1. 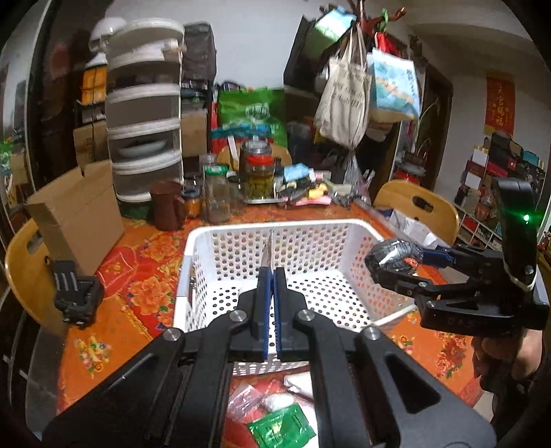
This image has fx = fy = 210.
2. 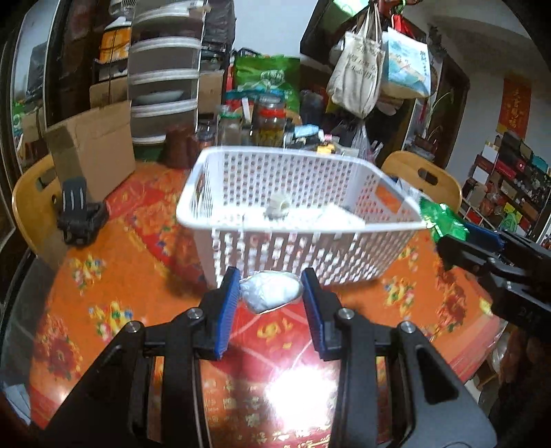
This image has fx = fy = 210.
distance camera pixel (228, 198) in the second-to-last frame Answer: 55 centimeters
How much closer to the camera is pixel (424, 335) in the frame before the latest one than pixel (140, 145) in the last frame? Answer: 27 centimeters
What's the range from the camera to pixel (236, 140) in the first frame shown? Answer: 104 centimeters
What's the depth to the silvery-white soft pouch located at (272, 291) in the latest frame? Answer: 11 centimeters
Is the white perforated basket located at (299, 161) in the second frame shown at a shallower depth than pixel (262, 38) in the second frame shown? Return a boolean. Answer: true
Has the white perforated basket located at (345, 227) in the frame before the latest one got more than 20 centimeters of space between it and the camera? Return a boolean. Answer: true
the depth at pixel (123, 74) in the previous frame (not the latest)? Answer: 37 centimeters
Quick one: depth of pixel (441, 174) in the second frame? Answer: 63 centimeters
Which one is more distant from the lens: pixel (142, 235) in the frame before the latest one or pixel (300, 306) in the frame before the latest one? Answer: pixel (142, 235) in the frame before the latest one
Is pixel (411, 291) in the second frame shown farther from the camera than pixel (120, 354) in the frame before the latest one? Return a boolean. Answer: true
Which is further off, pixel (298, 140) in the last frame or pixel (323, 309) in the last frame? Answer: pixel (298, 140) in the last frame
